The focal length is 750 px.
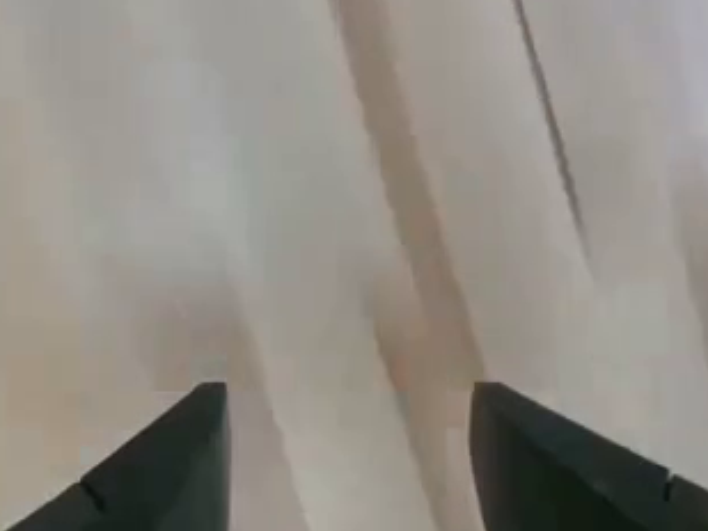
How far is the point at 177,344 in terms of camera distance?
0.19m

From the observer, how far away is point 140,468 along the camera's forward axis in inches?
2.99

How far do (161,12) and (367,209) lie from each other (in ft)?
0.23

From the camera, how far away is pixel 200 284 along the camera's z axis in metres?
0.19

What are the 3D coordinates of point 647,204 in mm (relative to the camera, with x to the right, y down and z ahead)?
(73, -15, 194)

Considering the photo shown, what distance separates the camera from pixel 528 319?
0.19 m

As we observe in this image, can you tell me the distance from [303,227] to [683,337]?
0.332 feet

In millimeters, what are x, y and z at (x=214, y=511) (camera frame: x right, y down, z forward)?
(-17, 30, 90)

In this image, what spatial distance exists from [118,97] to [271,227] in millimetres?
50

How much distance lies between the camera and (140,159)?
0.598 ft

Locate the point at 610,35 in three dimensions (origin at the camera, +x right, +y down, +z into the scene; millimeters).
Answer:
(63, -57, 190)

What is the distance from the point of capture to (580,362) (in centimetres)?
19.5

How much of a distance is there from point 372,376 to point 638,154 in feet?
0.28

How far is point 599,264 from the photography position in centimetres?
19.4

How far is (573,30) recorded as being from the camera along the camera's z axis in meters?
0.19

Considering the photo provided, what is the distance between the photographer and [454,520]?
0.20 m

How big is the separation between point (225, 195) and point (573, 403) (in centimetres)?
10.3

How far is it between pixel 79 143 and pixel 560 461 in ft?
0.47
